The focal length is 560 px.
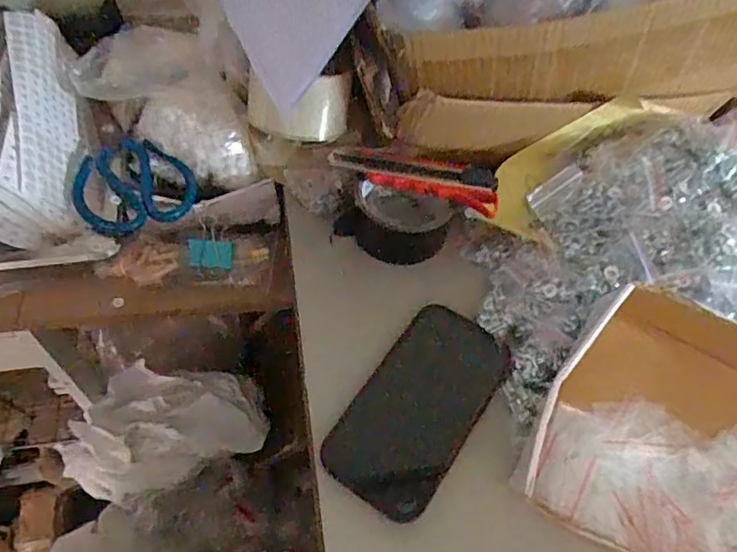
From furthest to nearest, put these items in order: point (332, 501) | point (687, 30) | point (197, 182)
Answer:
point (197, 182) → point (687, 30) → point (332, 501)

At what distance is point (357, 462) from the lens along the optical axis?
0.387 metres

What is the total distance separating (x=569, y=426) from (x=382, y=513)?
5.75 inches

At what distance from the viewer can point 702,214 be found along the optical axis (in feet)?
1.435

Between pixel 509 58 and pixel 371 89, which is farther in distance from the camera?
pixel 371 89

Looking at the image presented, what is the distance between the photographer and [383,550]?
0.364 m

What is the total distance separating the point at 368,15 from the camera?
1.388 feet

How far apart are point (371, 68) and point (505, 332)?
24.5cm

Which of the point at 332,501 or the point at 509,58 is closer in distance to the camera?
the point at 332,501

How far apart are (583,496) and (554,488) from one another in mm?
19

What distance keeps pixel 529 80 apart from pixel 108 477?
2.165 ft

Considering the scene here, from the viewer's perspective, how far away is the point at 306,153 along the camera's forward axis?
1.707 feet

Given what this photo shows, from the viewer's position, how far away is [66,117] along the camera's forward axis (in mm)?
553

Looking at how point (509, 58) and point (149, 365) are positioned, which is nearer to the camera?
point (509, 58)

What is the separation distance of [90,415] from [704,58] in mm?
749

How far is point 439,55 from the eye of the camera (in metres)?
0.430

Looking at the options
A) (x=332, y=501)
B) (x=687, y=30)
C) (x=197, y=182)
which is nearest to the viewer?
(x=332, y=501)

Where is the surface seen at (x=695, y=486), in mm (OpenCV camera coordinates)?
(223, 144, 382)

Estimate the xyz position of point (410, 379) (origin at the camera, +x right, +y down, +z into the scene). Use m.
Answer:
(0.032, 0.079, 0.428)

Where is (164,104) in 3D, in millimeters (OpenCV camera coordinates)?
(-201, -169, 554)

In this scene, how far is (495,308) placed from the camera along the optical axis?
457 mm

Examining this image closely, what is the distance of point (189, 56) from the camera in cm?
58.2

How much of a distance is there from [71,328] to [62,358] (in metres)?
0.069
